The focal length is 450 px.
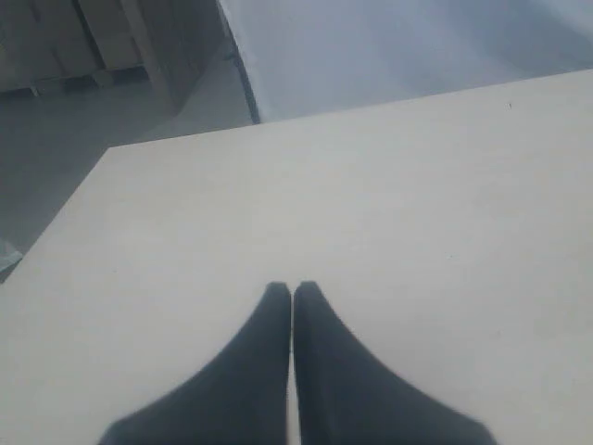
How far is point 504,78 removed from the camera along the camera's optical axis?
832mm

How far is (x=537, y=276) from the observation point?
13.36 inches

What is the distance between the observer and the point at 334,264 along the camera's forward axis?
1.294ft

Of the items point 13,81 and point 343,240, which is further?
point 13,81

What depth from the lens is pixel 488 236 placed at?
0.385 meters

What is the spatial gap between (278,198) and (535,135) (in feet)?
0.946

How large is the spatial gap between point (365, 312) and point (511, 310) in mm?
101

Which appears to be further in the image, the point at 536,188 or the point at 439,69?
the point at 439,69

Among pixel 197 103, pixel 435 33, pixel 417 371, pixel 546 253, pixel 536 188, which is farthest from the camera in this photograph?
pixel 197 103

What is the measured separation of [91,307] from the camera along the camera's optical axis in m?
0.409

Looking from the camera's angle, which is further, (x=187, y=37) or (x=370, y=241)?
(x=187, y=37)

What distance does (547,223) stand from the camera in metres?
0.385

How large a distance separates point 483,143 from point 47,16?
3205 millimetres

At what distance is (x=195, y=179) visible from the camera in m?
0.570

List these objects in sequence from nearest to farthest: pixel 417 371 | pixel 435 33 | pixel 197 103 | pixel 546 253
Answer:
1. pixel 417 371
2. pixel 546 253
3. pixel 435 33
4. pixel 197 103

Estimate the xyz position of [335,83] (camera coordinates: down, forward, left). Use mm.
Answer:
(-230, 892, -80)

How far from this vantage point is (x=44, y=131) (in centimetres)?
284.0

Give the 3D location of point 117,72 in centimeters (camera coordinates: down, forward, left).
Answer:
(-93.2, 331.9, 128.2)

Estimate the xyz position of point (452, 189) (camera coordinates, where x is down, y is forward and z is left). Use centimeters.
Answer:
(-1.2, 45.1, -15.5)

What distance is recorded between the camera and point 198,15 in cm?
328.3

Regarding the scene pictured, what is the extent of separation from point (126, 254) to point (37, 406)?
0.164m

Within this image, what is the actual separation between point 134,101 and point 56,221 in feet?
8.542

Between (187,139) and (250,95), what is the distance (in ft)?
0.897
